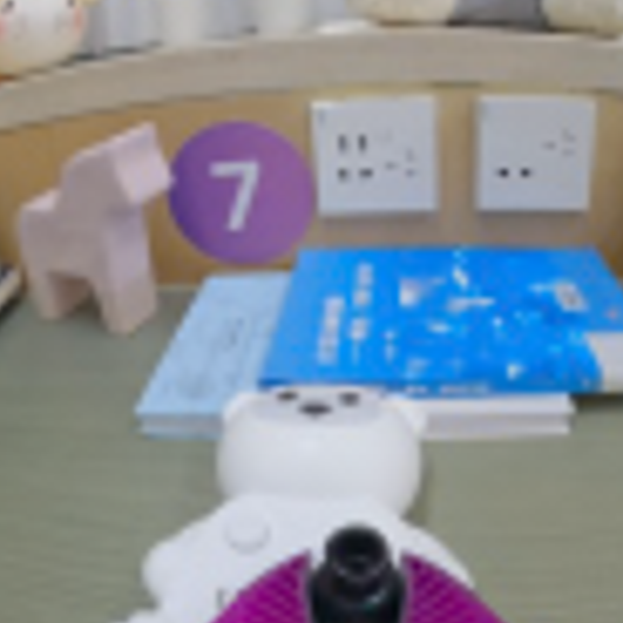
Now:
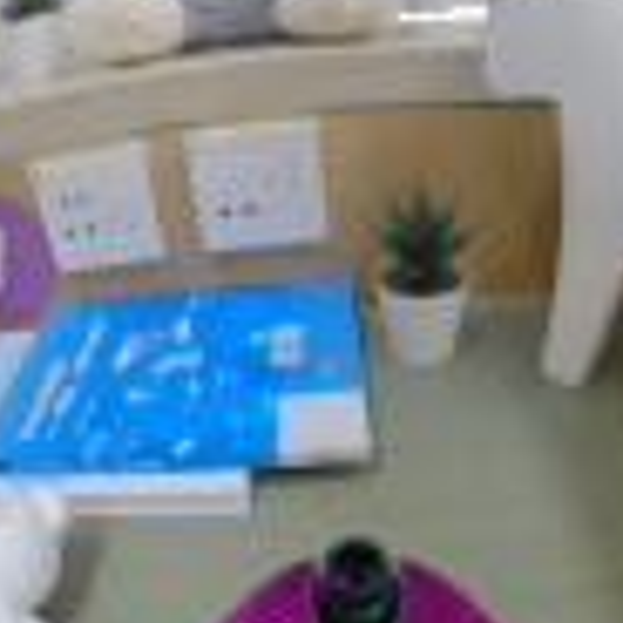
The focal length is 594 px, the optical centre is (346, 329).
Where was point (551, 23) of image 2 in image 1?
out of view
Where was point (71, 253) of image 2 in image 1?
[337, 195]
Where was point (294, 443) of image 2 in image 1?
[614, 370]
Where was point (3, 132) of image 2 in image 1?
[281, 64]
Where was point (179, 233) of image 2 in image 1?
[453, 188]
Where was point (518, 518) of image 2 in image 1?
out of view
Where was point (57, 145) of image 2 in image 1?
[342, 86]
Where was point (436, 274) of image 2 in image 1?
out of view
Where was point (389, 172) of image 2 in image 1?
out of view
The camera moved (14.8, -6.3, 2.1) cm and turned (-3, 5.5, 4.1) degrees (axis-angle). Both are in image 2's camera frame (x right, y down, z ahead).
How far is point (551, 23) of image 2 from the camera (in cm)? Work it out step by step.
Same point in image 1: out of view, so can't triangulate
Depth by eye: about 27.0 cm
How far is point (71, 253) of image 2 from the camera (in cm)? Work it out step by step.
Same point in image 1: (337, 195)
Lens distortion: too large to triangulate
Depth by eye: about 40.4 cm
